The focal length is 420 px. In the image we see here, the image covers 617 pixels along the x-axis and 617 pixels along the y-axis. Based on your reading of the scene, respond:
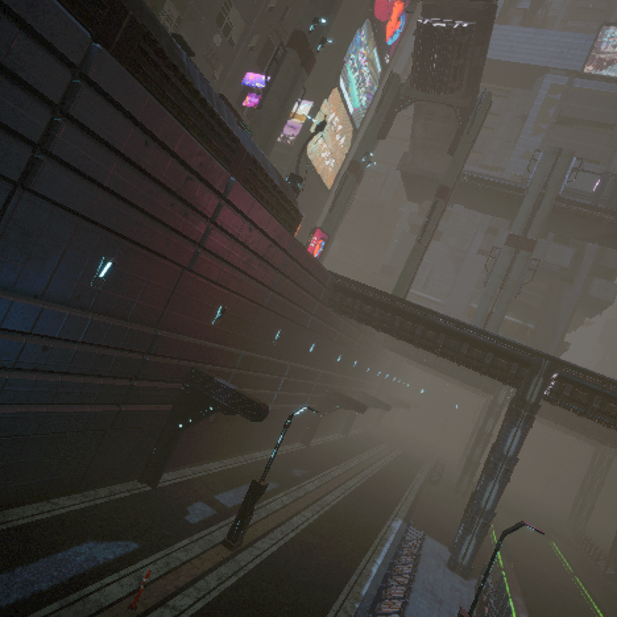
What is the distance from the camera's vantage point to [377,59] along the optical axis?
139 ft

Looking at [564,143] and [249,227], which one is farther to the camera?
[564,143]

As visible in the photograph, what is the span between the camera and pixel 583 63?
51108 millimetres

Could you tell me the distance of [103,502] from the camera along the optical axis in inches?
561

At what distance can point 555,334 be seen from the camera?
4390 centimetres

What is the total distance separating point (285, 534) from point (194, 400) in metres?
6.94

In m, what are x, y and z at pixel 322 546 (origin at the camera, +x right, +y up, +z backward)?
(0.61, -10.22, -18.05)

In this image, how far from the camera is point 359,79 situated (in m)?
40.6

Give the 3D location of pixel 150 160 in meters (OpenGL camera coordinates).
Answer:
(-4.33, 4.08, -11.69)

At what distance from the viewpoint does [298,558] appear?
16251mm

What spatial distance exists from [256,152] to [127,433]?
1172cm

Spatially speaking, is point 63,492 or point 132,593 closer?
point 132,593

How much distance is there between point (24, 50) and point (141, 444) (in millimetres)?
13107

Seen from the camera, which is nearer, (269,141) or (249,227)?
(249,227)

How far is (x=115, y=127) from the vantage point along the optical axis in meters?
10.5

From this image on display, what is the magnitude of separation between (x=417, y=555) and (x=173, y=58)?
68.5ft

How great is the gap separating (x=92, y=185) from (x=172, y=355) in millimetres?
6860

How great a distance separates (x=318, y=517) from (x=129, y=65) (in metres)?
20.0

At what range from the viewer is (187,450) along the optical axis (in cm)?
1944

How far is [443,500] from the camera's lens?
35.7m

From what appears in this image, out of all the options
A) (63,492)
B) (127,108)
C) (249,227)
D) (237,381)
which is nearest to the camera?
(127,108)

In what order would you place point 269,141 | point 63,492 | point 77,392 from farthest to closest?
1. point 269,141
2. point 63,492
3. point 77,392

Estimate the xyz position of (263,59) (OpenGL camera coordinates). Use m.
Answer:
(-3.00, 16.51, -28.17)
